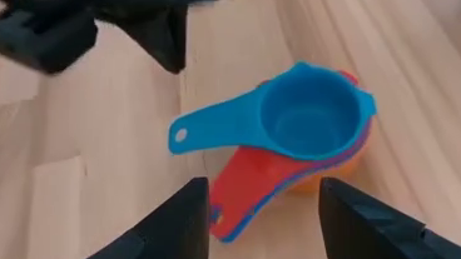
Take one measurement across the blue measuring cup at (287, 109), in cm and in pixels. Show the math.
Real size ≈ 11.4 cm
Edge pixels: (207, 106), (373, 114)
Size in pixels = sqrt((373 - 207)^2 + (114 - 106)^2) = 166 px
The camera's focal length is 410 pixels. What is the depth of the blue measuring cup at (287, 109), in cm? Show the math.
Distance from the camera = focal length * real size / size in pixels = 410 * 11.4 / 166 = 28.2 cm
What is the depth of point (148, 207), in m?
0.32
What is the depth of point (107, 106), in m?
0.38
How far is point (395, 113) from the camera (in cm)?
33.9
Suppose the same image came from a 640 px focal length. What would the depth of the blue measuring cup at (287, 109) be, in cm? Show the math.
Distance from the camera = focal length * real size / size in pixels = 640 * 11.4 / 166 = 44.0 cm
